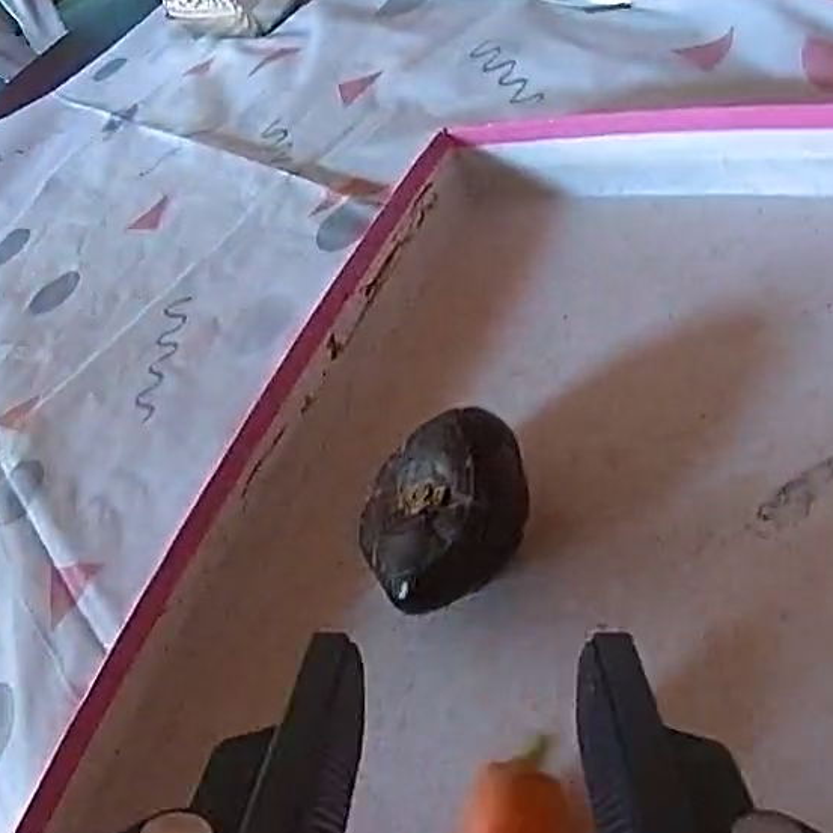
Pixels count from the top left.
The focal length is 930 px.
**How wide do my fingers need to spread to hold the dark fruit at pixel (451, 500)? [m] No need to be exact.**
Approximately 0.05 meters

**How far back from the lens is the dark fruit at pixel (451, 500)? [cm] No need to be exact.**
Approximately 21 centimeters

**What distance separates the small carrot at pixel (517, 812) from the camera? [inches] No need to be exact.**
Approximately 7 inches

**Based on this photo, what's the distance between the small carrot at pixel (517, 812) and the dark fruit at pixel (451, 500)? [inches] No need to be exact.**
Approximately 3 inches

